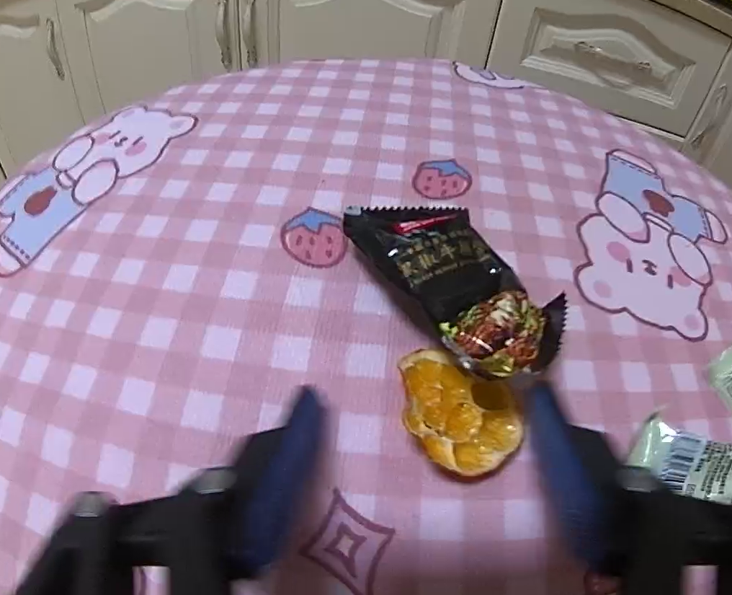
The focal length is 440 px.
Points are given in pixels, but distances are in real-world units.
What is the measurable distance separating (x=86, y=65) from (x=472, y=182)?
0.856 m

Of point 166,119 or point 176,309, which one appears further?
point 166,119

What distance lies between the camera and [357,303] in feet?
0.499

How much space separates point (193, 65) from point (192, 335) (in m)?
0.705

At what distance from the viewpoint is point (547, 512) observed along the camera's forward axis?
0.109m

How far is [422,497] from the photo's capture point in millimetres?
113

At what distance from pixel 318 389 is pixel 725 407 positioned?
0.152 m

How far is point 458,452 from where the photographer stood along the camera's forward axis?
0.114m

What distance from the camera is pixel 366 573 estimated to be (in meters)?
0.100

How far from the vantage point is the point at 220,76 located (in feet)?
0.836

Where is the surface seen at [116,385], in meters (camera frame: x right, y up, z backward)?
(-0.083, -0.029, -0.128)

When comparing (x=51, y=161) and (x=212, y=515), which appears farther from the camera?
(x=51, y=161)

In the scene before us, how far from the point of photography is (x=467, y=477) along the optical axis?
11.7 centimetres

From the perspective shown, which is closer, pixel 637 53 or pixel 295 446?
pixel 295 446

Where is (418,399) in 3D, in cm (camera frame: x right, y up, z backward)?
(1.4, -2.8, -12.2)

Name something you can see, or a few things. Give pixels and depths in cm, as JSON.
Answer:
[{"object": "orange peel", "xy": [460, 426], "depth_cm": 11.9}, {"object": "pink checked tablecloth", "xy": [131, 346], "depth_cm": 13.7}, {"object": "barcode", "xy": [679, 461], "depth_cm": 10.7}, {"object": "black snack wrapper", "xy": [449, 268], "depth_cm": 14.7}]

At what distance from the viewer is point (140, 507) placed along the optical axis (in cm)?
7.4

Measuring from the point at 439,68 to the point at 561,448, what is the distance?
26.3 centimetres
